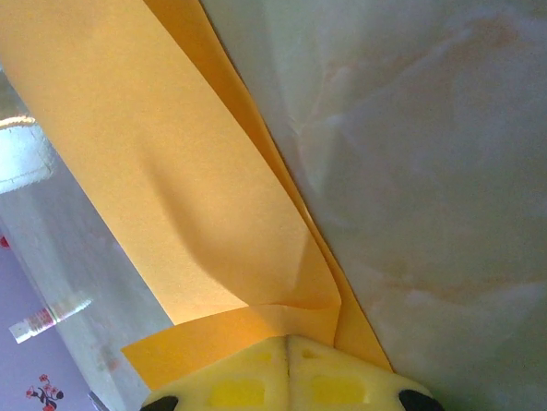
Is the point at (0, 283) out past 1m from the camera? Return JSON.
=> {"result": false}
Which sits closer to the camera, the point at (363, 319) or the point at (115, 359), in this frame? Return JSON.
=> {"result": "point at (363, 319)"}
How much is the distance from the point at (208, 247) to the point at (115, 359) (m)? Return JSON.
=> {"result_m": 0.261}
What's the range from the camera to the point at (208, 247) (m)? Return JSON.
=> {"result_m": 0.099}
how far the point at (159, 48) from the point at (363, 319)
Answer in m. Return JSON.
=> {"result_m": 0.072}
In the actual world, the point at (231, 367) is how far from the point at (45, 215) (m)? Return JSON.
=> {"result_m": 0.244}
